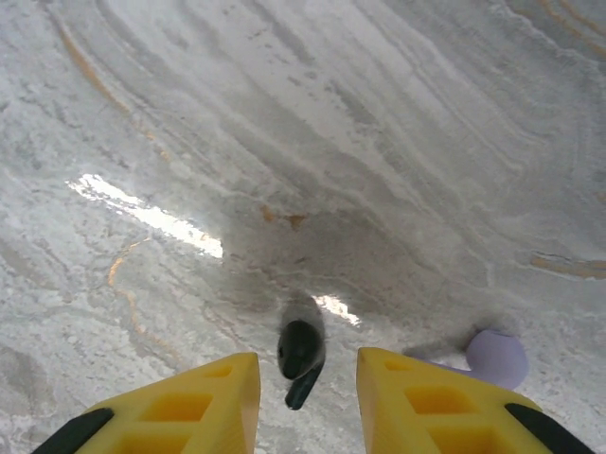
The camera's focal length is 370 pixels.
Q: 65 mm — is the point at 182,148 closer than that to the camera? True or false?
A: false
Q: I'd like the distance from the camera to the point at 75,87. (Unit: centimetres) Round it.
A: 9 cm
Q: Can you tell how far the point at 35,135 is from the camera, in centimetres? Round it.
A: 9 cm
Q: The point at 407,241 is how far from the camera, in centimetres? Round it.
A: 10 cm
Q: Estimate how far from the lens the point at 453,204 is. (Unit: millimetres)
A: 96 mm
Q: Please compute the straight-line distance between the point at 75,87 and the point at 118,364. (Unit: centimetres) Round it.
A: 8 cm
